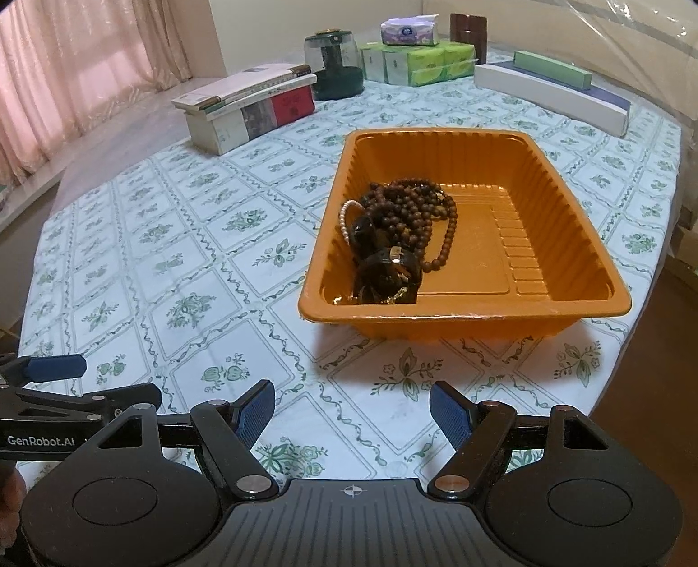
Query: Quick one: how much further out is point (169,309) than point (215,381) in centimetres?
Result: 6 centimetres
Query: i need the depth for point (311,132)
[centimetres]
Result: 52 centimetres
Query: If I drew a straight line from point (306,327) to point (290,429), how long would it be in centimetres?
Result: 8 centimetres
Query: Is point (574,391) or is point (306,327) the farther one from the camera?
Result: Point (306,327)
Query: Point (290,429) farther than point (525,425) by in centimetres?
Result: 12 centimetres
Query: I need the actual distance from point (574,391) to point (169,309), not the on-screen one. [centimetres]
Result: 34 centimetres
